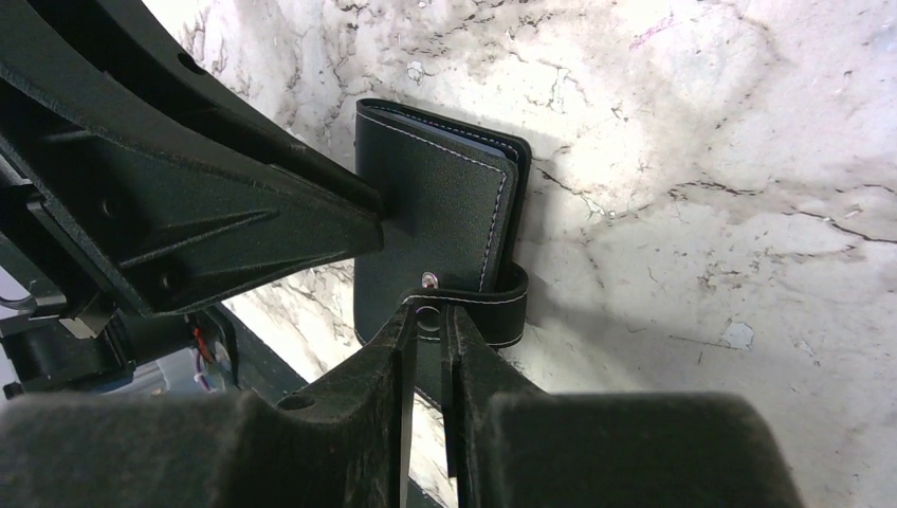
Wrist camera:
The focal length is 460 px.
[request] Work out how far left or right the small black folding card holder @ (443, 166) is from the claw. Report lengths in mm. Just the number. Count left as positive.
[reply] -5
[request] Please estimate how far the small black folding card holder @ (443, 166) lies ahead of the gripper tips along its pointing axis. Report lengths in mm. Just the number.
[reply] 34
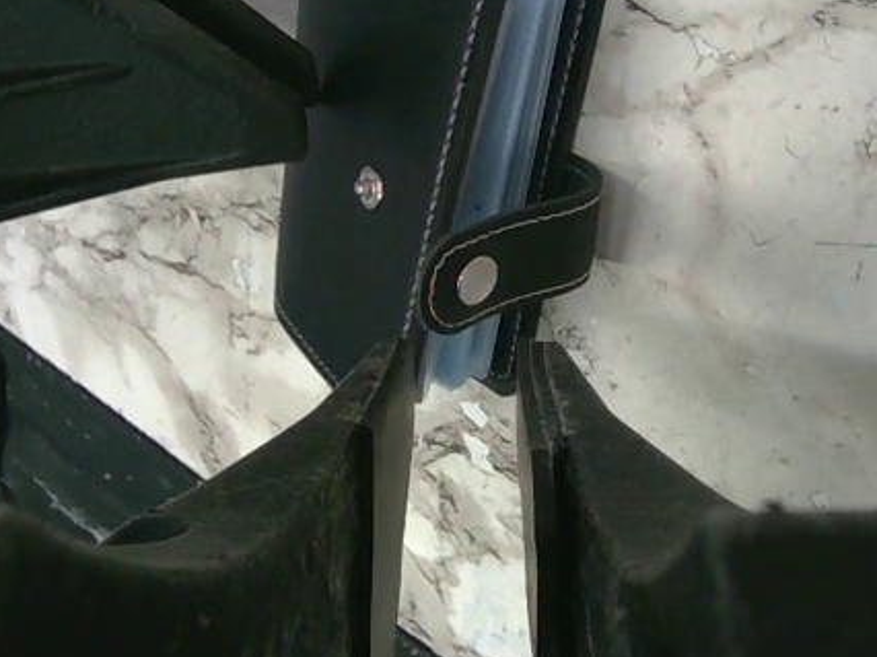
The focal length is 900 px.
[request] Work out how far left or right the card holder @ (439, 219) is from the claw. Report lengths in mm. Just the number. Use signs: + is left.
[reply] 6
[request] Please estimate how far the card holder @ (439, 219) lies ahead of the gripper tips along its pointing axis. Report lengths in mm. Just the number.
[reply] 31
